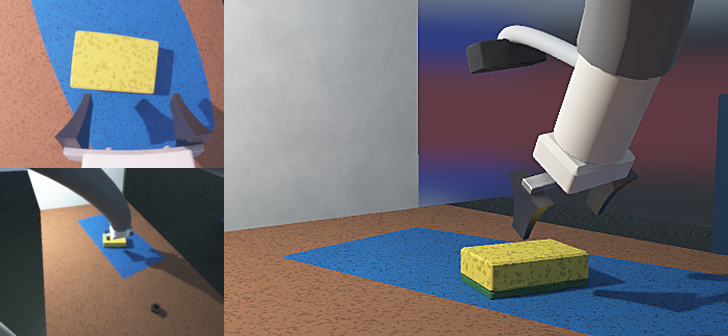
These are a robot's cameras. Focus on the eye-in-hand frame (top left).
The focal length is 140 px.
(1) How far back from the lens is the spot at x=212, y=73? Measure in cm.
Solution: 20.8 cm
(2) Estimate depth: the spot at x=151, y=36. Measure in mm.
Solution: 190 mm
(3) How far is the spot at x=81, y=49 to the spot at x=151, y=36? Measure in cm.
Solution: 10.1 cm
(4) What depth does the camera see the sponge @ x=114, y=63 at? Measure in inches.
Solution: 6.2 in
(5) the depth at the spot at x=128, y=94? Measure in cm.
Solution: 19.5 cm
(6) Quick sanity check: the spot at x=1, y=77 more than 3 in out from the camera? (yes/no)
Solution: yes
